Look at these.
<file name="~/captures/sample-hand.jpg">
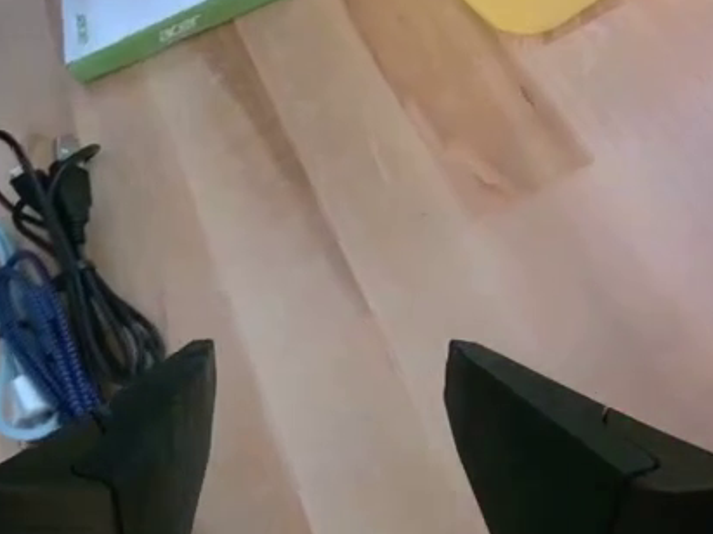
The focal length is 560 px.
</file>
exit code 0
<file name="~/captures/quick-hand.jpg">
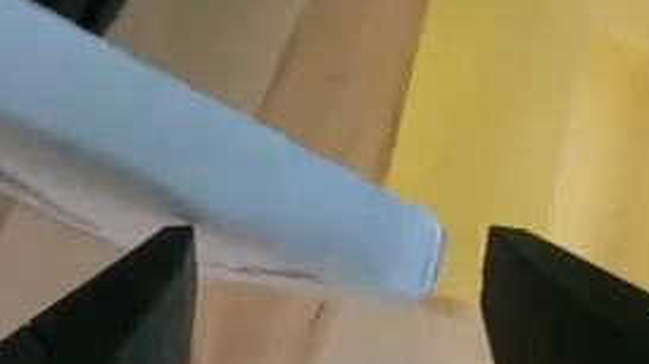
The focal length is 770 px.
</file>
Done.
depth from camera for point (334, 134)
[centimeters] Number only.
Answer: 20.9
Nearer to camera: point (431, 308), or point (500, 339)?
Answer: point (500, 339)
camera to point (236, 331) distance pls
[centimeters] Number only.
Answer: 19.0
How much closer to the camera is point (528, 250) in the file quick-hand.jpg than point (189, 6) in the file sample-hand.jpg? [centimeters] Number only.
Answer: 14.6
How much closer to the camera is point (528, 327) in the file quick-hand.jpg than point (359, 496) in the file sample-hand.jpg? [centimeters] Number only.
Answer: 8.1
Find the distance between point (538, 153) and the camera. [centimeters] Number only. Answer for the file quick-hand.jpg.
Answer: 17.7
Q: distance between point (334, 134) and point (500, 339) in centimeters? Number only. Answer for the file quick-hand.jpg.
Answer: 11.3
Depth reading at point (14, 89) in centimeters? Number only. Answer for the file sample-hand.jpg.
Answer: 27.1
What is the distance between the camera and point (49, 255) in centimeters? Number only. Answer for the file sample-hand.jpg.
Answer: 22.6
